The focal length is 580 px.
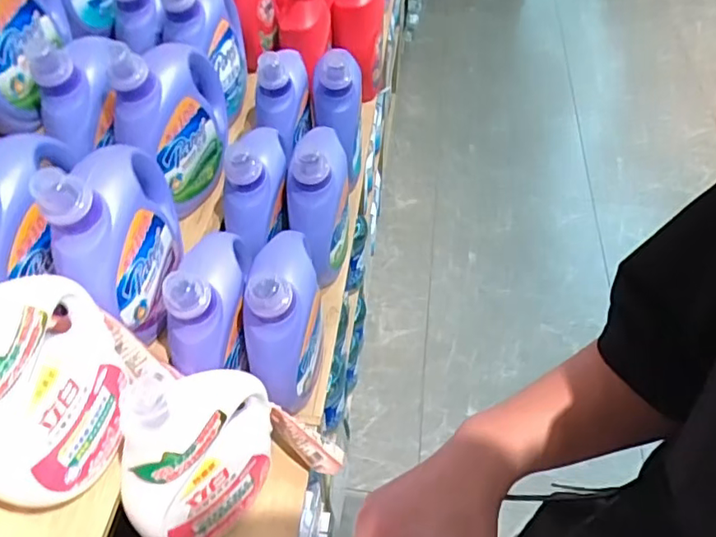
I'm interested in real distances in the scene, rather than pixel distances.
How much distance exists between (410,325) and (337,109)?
1.07 metres

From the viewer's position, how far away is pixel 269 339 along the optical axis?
2.503 ft

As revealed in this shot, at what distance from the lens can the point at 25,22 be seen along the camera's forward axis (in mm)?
866

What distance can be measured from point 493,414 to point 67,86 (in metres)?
0.79

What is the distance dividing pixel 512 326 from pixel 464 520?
1.71 meters

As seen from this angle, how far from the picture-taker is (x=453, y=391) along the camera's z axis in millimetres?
1799

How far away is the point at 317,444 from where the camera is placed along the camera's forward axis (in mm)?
803

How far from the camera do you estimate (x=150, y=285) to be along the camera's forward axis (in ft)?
2.57

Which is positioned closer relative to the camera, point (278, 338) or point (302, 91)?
point (278, 338)

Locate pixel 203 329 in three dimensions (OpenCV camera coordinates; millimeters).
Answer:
(-199, 79, 750)

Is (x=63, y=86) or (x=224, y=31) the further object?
(x=224, y=31)

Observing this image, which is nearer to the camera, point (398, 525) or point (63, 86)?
point (398, 525)

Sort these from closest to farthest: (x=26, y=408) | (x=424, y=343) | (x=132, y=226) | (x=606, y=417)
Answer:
(x=606, y=417), (x=26, y=408), (x=132, y=226), (x=424, y=343)

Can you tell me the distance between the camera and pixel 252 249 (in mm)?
925

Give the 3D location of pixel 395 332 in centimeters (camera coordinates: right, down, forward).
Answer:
(12.9, 22.0, 201.1)

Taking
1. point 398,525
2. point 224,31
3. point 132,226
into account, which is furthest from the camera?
point 224,31

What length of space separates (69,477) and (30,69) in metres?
0.58

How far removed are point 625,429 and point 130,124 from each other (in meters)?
0.78

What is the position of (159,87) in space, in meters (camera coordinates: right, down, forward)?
(-0.298, -0.271, 0.873)

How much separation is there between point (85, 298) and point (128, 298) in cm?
7.2

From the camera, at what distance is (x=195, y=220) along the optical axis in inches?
40.86

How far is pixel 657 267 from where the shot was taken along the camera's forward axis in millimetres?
390

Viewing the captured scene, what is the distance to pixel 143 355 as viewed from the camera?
726mm
